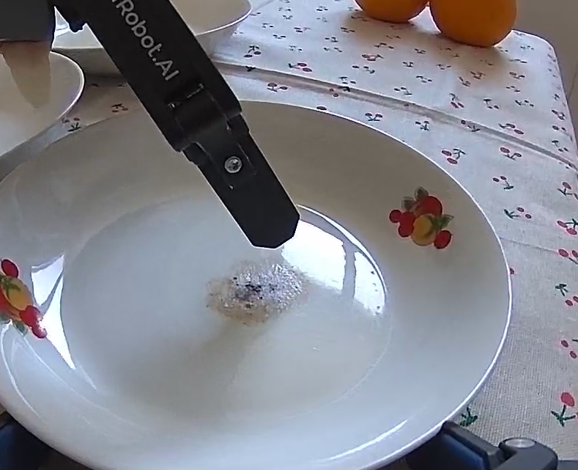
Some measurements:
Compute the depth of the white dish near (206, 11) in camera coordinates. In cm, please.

41.6cm.

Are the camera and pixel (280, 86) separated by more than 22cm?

Yes

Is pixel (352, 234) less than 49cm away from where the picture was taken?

Yes

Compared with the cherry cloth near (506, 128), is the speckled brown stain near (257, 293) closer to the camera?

Yes

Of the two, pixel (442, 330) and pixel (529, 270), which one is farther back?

Pixel (529, 270), I'd say.

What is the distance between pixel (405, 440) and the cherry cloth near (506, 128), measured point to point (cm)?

Best guess: 28.2cm.

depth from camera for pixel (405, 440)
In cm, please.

Its depth is about 11.0cm.

